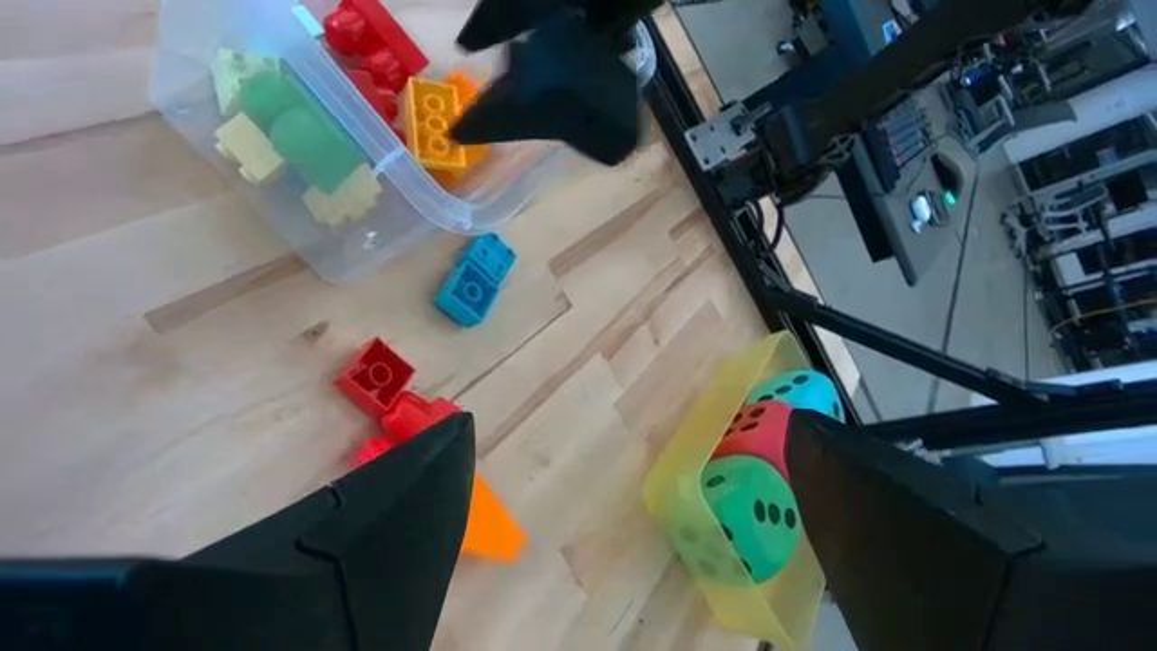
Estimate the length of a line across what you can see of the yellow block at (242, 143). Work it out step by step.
Real span: about 3.4 cm
Edges: (224, 125), (275, 176)
Span in the image = sqrt((275 - 224)^2 + (176 - 125)^2) = 72 px
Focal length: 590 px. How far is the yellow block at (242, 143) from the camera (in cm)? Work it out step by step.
Distance from the camera = focal length * real span / span in the image = 590 * 3.4 / 72 = 27.9 cm
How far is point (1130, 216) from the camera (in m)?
4.45
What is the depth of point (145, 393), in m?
0.28
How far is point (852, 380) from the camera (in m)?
0.83
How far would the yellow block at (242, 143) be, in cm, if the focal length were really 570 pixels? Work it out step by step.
Distance from the camera = focal length * real span / span in the image = 570 * 3.4 / 72 = 26.9 cm
